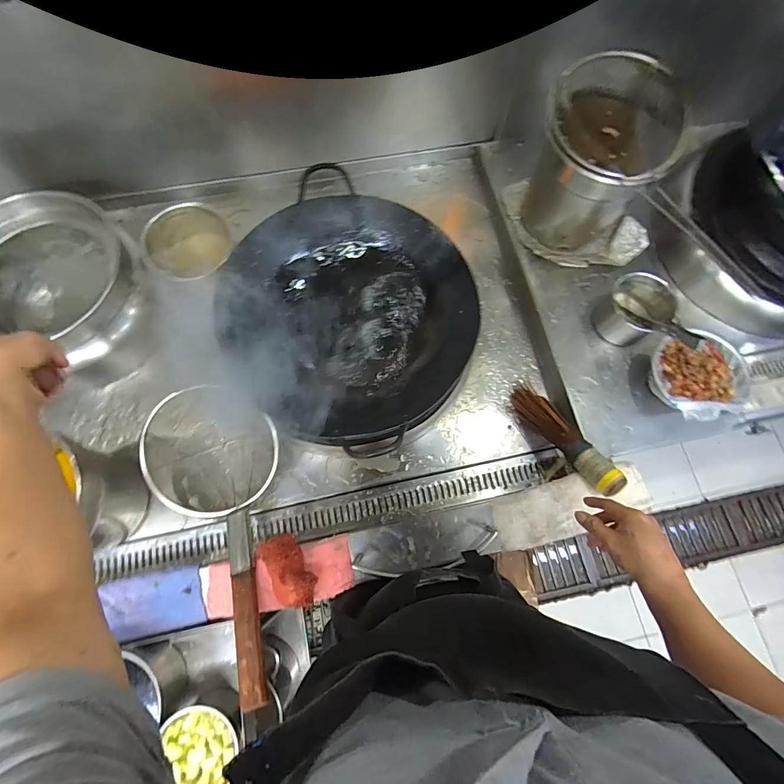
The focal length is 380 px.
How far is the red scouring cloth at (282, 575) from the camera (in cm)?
60.6
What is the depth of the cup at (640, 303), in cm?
76.4
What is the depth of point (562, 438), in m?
0.70
